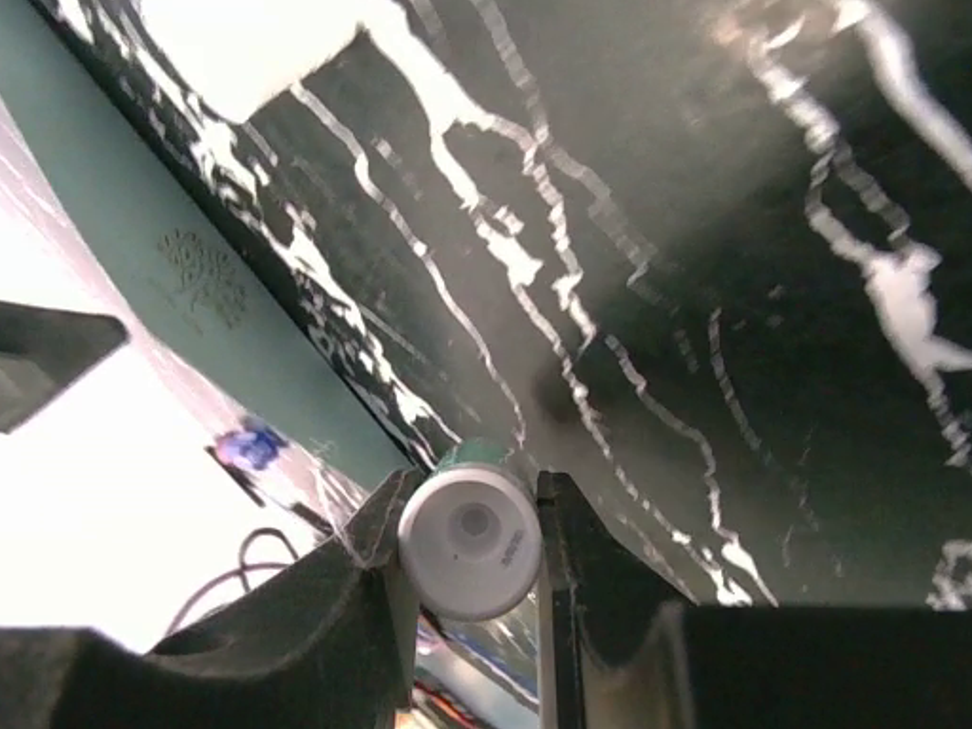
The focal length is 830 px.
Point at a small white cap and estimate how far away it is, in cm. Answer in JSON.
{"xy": [469, 523], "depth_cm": 12.2}
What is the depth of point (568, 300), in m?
0.131
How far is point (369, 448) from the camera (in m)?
0.262
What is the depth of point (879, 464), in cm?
10.5
